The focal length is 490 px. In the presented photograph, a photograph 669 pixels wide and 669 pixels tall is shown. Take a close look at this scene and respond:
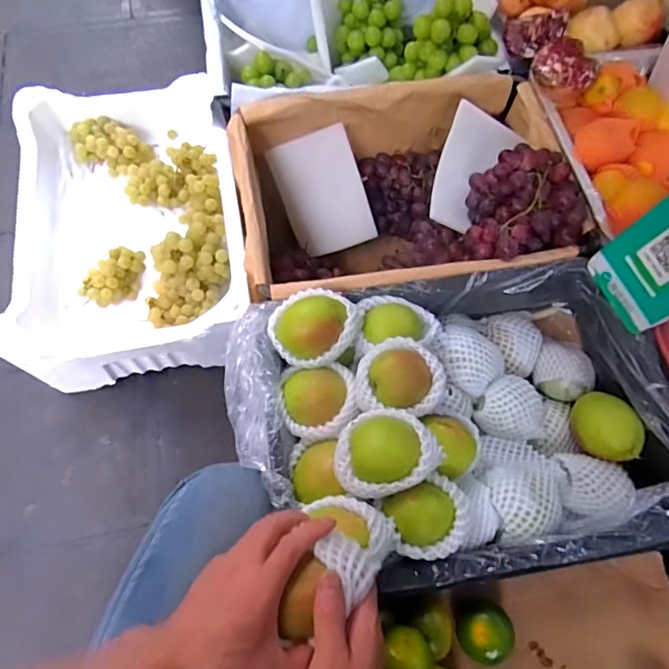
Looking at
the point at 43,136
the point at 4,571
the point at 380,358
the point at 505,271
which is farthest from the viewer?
the point at 43,136

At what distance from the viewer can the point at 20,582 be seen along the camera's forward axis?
29.16 inches

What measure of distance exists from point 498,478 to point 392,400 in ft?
0.502

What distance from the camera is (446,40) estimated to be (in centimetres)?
79.2

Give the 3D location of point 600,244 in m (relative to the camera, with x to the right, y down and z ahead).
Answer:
(0.366, -0.123, 0.676)

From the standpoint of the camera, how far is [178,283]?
0.810 m

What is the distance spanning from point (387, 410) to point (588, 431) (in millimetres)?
291

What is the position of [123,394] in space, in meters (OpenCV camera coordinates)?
(-0.368, 0.104, 0.858)

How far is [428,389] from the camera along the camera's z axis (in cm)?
55.1

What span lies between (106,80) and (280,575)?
117.0 cm

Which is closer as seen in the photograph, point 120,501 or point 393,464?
point 393,464

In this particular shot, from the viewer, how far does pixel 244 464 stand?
55.1cm

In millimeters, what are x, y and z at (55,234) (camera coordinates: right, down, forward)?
(-508, -183, 895)

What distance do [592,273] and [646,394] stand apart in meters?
0.172

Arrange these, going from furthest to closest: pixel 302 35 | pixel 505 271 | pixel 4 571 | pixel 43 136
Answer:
pixel 302 35 → pixel 43 136 → pixel 4 571 → pixel 505 271

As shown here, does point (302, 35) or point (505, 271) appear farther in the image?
point (302, 35)

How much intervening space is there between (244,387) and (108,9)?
3.999ft

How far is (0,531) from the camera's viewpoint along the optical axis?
776 millimetres

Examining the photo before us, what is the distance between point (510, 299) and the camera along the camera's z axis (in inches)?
27.09

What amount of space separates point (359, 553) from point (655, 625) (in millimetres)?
433

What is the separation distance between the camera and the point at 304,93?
2.481 feet

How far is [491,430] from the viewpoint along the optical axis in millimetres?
631
